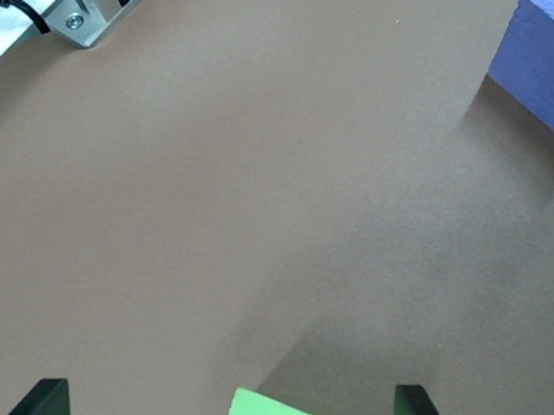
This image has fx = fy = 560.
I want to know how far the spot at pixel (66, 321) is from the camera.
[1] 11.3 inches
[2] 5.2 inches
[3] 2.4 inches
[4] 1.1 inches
1
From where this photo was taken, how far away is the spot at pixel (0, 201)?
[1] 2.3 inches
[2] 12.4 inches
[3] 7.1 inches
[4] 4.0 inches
2
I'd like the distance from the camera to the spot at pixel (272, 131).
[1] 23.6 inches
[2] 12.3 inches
2
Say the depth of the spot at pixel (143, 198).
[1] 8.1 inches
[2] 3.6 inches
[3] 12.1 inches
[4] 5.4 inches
3
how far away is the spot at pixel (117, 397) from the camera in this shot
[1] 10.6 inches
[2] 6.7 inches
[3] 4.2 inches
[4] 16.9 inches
1
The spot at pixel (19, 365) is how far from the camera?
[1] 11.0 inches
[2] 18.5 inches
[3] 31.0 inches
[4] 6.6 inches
1
